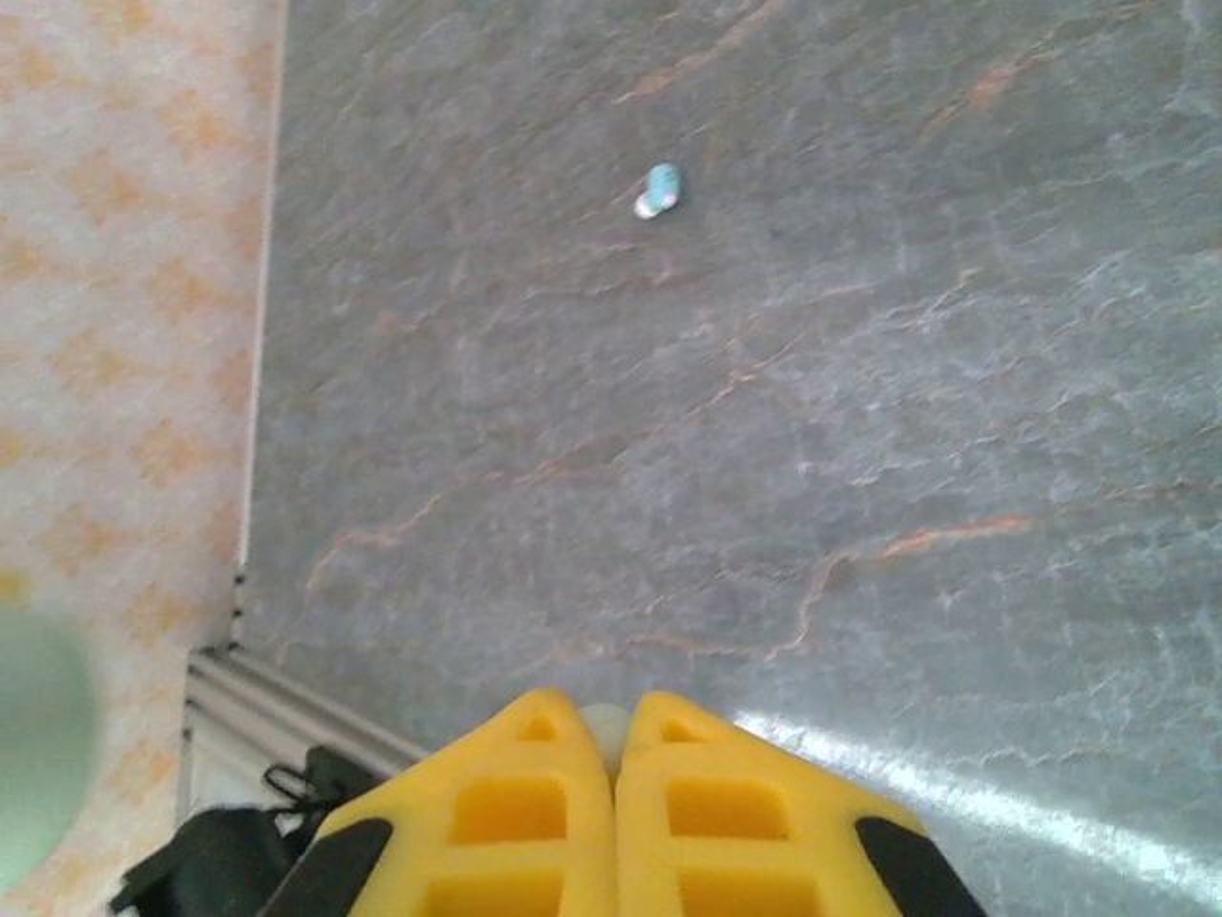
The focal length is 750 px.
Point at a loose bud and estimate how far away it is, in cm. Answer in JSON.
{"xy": [661, 190], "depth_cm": 36.1}
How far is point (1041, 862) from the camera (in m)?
0.267
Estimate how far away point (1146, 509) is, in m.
0.251
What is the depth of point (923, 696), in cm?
29.3
